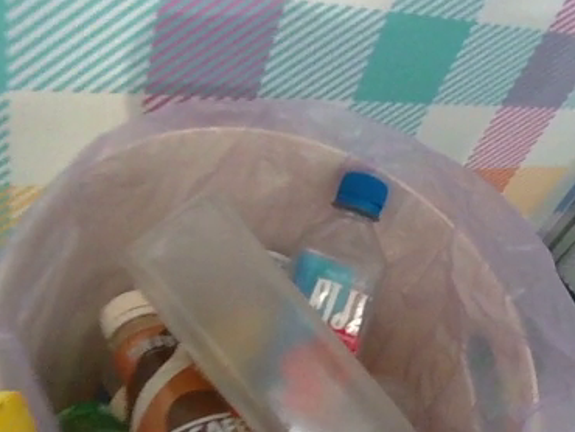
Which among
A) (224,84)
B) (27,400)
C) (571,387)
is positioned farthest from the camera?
(224,84)

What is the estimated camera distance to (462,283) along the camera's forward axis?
1.181 feet

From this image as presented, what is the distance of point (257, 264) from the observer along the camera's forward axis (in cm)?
30.5

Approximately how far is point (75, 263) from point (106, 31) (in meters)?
0.157

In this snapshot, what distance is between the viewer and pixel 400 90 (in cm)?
53.1

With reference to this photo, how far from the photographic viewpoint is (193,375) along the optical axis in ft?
0.992

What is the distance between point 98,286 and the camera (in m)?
0.383

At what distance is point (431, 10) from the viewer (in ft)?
1.550

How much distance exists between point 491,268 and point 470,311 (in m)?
0.029

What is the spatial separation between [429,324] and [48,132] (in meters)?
0.294

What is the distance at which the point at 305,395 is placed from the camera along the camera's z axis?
0.289 meters

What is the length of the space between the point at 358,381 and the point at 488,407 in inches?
3.06

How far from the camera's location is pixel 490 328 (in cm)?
33.5

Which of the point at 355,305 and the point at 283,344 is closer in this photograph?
the point at 283,344

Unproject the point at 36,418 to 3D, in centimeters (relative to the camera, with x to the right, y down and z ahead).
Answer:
(-9.0, 7.3, 22.8)

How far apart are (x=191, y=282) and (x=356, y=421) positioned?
0.103m

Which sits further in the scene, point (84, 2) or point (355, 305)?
point (84, 2)

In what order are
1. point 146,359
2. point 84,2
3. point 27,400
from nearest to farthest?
point 27,400 → point 146,359 → point 84,2

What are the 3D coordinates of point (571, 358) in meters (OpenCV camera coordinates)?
(0.141, 0.071, 0.295)

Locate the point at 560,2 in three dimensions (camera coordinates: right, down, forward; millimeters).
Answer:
(241, -189, 513)

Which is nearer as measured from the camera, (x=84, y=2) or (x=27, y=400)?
(x=27, y=400)

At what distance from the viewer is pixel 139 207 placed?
369 mm

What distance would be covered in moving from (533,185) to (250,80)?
431 mm
